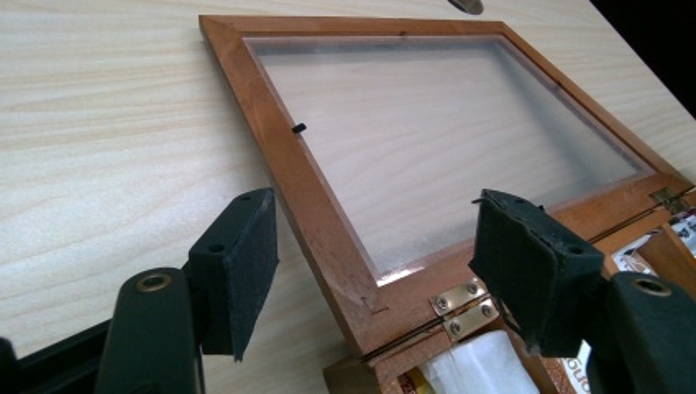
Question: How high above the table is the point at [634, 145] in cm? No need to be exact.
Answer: 4

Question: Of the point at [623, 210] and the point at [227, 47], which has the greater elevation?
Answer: point at [623, 210]

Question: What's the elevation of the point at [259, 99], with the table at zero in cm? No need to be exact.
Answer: 3

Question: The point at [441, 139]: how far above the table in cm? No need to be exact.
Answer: 0

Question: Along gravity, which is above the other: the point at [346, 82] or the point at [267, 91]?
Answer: point at [267, 91]

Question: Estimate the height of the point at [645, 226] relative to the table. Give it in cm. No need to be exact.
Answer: 5

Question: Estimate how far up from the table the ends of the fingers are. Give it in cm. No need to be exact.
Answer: 7

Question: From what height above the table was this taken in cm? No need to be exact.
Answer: 16

